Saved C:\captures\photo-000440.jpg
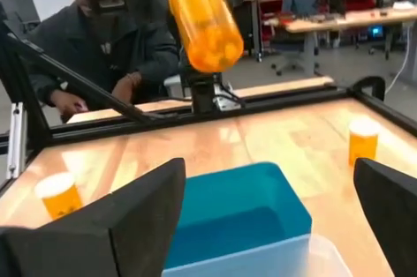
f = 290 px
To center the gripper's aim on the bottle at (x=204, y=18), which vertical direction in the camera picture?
Shift up.
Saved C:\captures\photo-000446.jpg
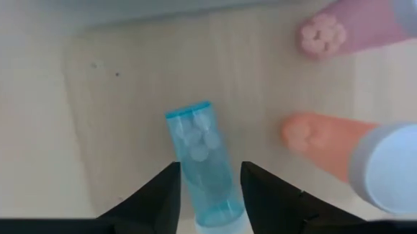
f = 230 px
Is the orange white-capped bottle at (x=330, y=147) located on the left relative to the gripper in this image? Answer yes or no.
no
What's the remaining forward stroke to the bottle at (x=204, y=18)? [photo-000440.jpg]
Roughly 9.6 centimeters ahead of the tips.
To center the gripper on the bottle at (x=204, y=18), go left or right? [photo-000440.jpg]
Should be left.
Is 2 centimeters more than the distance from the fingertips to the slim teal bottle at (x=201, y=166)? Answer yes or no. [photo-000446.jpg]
yes
